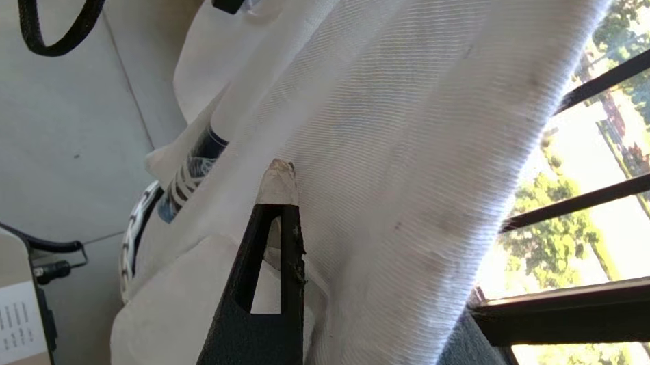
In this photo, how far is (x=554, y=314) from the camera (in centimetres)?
67.7

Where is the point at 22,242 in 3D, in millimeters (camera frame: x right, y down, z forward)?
(-424, 84, 586)

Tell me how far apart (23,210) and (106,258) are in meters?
0.177

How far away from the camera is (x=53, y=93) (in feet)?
2.971

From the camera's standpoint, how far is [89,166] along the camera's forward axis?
890mm

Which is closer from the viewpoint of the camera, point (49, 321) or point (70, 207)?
point (49, 321)

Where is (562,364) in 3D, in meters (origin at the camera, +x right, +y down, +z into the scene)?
(0.390, 0.301, 0.744)

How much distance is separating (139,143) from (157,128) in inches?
2.43

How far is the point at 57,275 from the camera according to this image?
0.615m

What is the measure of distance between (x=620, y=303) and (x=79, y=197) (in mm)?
927

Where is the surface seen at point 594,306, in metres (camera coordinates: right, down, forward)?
(0.368, 0.171, 0.627)

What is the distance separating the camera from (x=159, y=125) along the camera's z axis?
101.7cm

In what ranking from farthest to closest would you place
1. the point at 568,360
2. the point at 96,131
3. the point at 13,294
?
the point at 96,131
the point at 568,360
the point at 13,294

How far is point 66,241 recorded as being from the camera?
811 mm

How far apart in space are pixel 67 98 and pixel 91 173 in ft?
0.592

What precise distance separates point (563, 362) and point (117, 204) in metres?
0.872

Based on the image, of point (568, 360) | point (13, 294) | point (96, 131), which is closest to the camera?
point (13, 294)

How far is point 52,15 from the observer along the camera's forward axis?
96.1cm

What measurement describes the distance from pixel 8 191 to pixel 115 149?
8.78 inches

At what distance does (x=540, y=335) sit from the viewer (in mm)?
725

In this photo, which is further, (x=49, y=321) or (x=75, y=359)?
(x=75, y=359)

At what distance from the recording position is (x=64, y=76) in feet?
3.059
